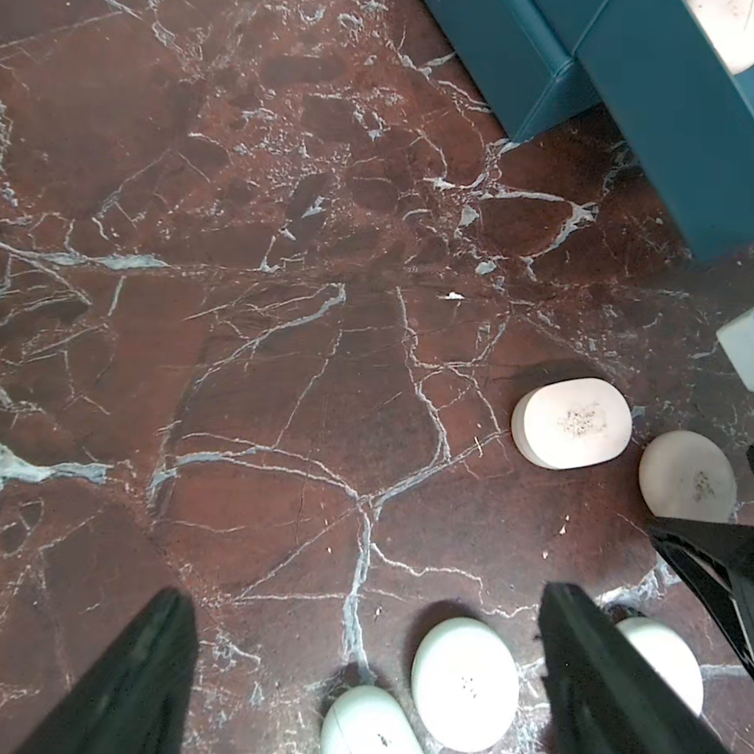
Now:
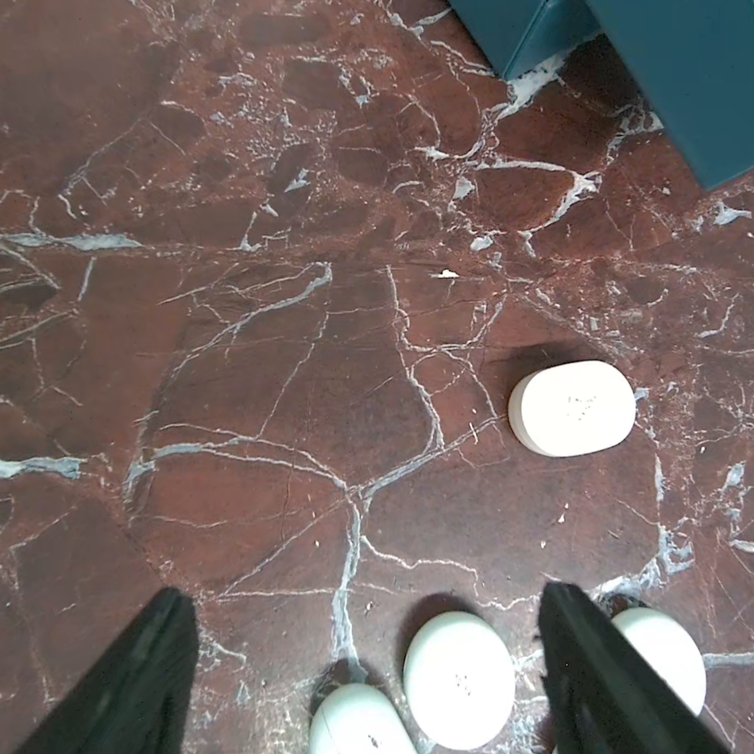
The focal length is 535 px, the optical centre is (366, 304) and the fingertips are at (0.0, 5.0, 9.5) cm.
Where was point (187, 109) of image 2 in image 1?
[213, 140]
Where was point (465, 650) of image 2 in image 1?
[471, 654]
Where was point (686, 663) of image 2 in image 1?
[683, 671]
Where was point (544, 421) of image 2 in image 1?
[545, 434]
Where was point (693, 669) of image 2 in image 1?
[691, 679]
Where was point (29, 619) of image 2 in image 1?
[55, 617]
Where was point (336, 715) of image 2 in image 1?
[346, 716]
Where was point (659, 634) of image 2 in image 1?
[657, 644]
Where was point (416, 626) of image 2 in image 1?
[423, 631]
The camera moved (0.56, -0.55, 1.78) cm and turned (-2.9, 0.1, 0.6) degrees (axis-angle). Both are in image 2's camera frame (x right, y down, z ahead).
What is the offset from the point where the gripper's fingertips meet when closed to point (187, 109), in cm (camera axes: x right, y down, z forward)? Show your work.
Match in image 1: (213, 140)
Lens distortion: small
Corrected for the turn = (213, 140) rotated by (2.9, -0.1, -0.6) degrees = (207, 111)
Disparity in x = 207 - 187 = 20 px
Pixels from centre = 207 - 366 = -159 px
Depth = (focal length * move right - pixels from centre * move ahead) / disparity = (535 * 0.56 - (-159) * 1.78) / 20 = (299.6 - (-283.02)) / 20 = 582.62 / 20 = 29.1 cm
Right of the camera: about -9.7 cm
Down from the camera: about -10.0 cm
From the fingertips = (right, down, depth) - fingertips = (-9.7, -10.0, 29.1) - (0.0, 5.0, 9.5) = (-9.7, -15.0, 19.6) cm
Between the fingers? no
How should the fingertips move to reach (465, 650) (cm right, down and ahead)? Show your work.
Match in image 1: (471, 654)
Lens distortion: small
Corrected for the turn = (471, 654) rotated by (2.9, -0.1, -0.6) degrees = (470, 615)
Disparity in y = 615 - 650 = -35 px
Pixels from centre = 615 - 304 = 311 px
Depth = (focal length * move down - pixels from centre * move ahead) / disparity = (535 * (-0.55) - 311 * 1.78) / (-35) = (-294.25 - 553.58) / (-35) = -847.83 / (-35) = 24.2 cm
Right of the camera: about 4.5 cm
Down from the camera: about 14.7 cm
From the fingertips = (right, down, depth) - fingertips = (4.5, 14.7, 24.2) - (0.0, 5.0, 9.5) = (4.5, 9.7, 14.7) cm
Between the fingers? no
